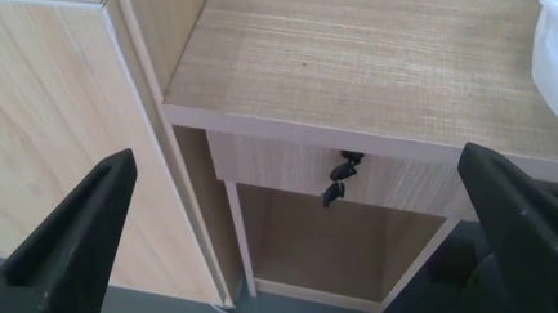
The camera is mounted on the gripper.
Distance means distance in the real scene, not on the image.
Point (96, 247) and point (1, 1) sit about 24 cm from each other.
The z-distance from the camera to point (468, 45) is 37 cm.
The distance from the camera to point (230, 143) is 38 cm.
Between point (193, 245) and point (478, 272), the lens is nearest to point (193, 245).
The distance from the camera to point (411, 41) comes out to 37 cm.
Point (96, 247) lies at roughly 10 cm from the camera.
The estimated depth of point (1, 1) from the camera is 25 cm.
